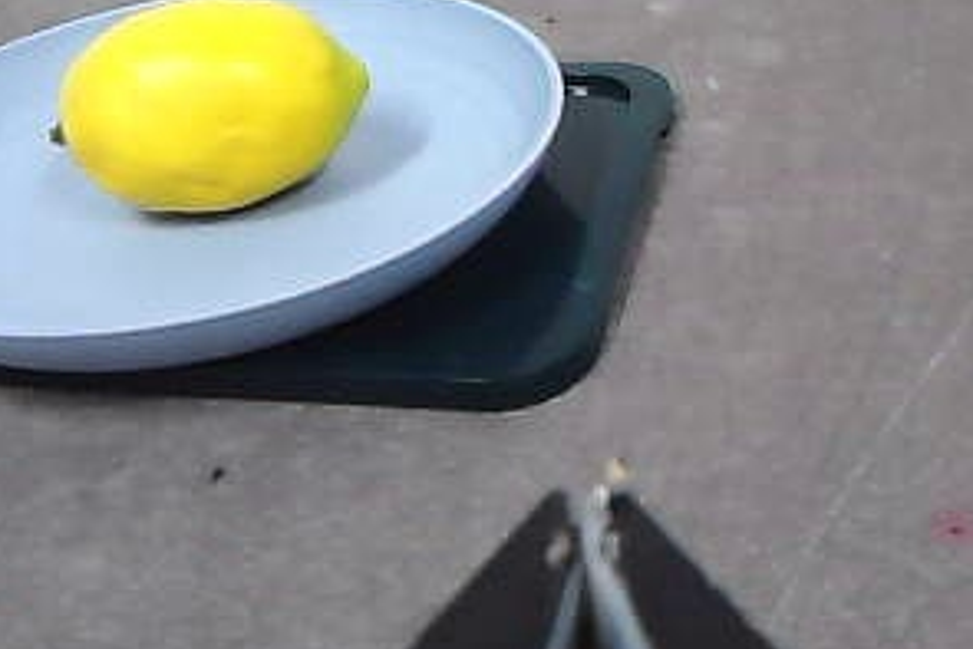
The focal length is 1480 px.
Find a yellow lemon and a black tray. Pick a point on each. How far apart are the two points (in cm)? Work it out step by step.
Yellow lemon: pixel (206, 100), depth: about 38.5 cm
Black tray: pixel (489, 337), depth: about 36.2 cm
Difference across the image: about 9.6 cm
Depth difference = 38.5 - 36.2 = 2.3 cm
Total distance = sqrt(difference across the image^2 + depth difference^2) = sqrt(9.6^2 + 2.3^2) = 9.9 cm
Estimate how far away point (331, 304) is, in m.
0.350
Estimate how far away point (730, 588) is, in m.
0.295
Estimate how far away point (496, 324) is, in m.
0.366
